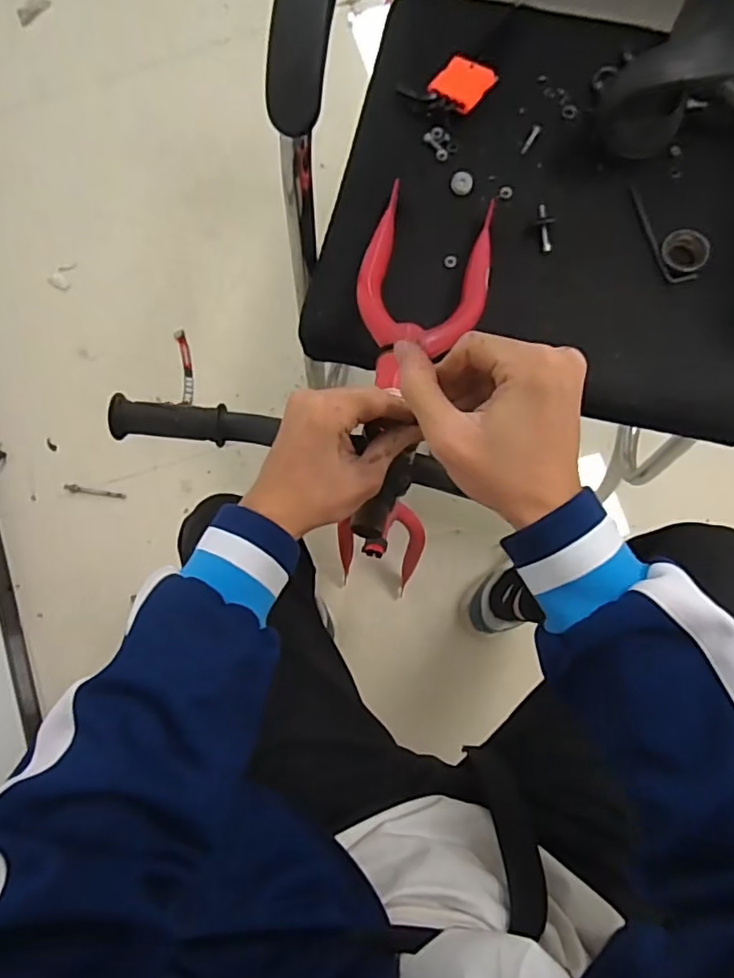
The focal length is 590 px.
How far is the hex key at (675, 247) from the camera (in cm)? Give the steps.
Edges: (629, 196), (709, 255)
Actual span ≈ 10.3 cm
Span in pixels = sqrt((709 - 629)^2 + (255 - 196)^2) = 99 px
Depth = focal length * actual span / span in pixels = 590 * 10.3 / 99 = 61.4 cm
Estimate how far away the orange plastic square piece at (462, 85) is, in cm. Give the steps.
Edges: (481, 63), (446, 104)
Actual span ≈ 5.6 cm
Span in pixels = sqrt((481 - 446)^2 + (104 - 63)^2) = 54 px
Depth = focal length * actual span / span in pixels = 590 * 5.6 / 54 = 61.2 cm
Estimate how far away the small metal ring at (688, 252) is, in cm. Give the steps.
Edges: (660, 251), (711, 251)
Actual span ≈ 5.1 cm
Span in pixels = 711 - 660 = 51 px
Depth = focal length * actual span / span in pixels = 590 * 5.1 / 51 = 59.0 cm
